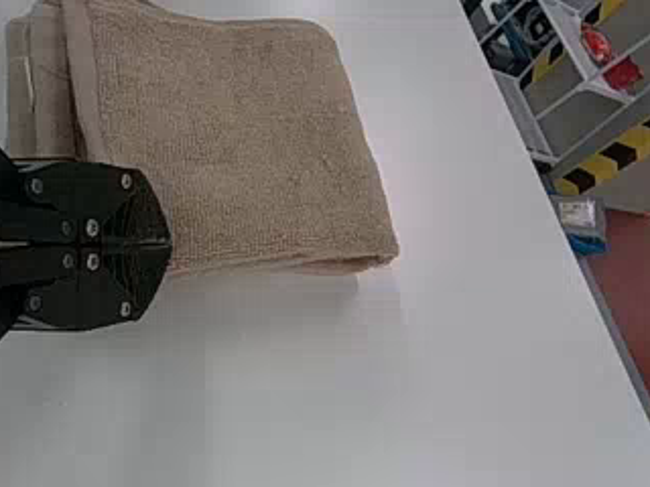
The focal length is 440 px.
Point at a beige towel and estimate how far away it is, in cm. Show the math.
Location: (210, 104)
Edges: (11, 136), (364, 136)
Size in the image = 364 - 11 = 353 px
Actual size ~ 18.9 cm
Depth = focal length * actual size / size in the image = 440 * 18.9 / 353 = 23.6 cm
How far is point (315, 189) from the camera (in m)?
0.248
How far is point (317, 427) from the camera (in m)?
0.230
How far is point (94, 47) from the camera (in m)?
0.228
